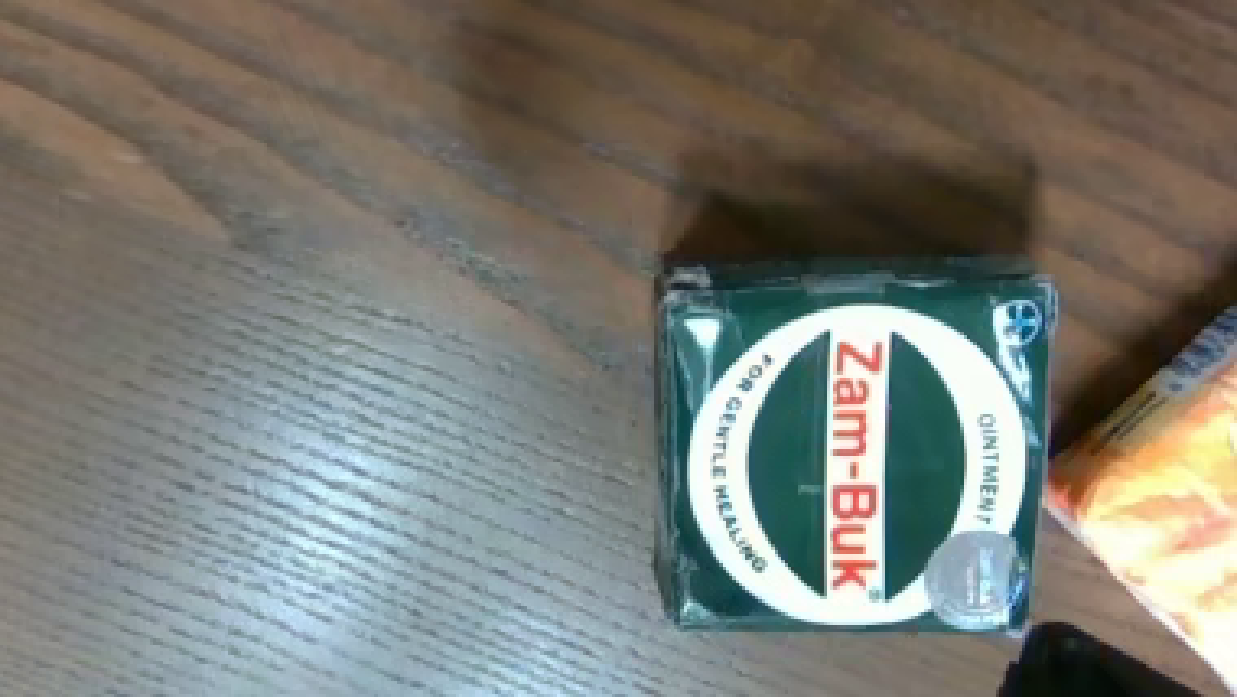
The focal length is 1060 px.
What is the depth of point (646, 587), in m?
0.210
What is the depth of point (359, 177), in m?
0.201
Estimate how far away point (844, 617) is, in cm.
17.9
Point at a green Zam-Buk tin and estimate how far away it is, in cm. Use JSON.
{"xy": [847, 366], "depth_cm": 17.2}
